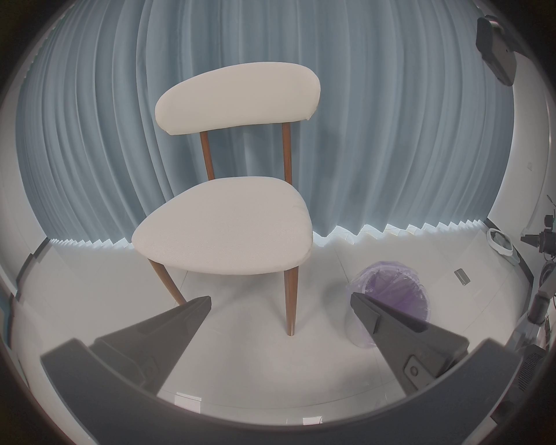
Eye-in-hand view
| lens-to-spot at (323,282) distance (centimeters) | 64.0 |
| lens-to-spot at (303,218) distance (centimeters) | 29.7 |
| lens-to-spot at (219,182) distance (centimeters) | 45.7 |
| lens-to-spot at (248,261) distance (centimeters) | 21.6 |
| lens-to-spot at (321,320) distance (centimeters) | 50.5 |
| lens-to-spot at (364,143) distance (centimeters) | 58.2 |
